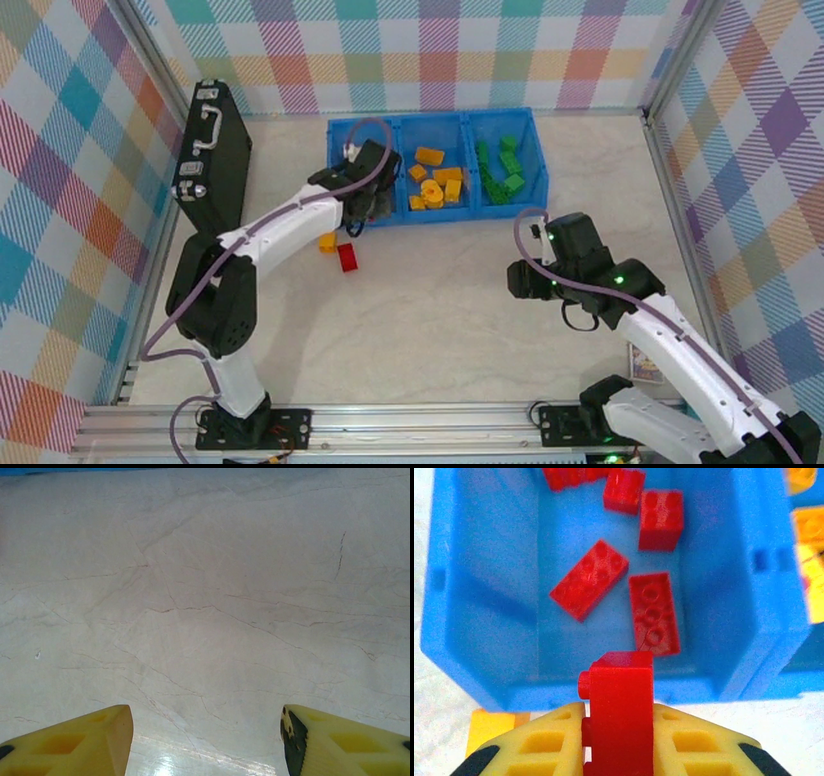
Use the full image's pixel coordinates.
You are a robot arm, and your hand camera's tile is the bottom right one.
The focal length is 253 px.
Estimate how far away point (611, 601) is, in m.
0.22
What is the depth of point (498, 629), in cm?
15.0
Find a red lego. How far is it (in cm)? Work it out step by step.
Position in the image: (620, 685)
Endpoints: (590, 713), (653, 713)
Size in the image = 653 - 590 = 63 px
Physical size ≈ 1.8 cm
Depth = focal length · physical size / size in the image = 253 · 1.8 / 63 = 7.2 cm
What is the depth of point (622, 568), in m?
0.20
